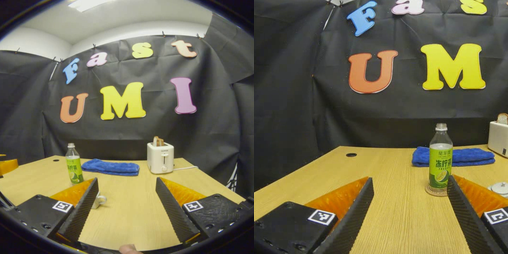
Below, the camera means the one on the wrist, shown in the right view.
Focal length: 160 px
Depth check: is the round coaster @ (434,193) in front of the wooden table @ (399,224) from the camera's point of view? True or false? False.
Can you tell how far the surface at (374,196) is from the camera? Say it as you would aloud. Thirty-seven centimetres.
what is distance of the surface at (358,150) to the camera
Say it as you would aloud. Seventy-nine centimetres.
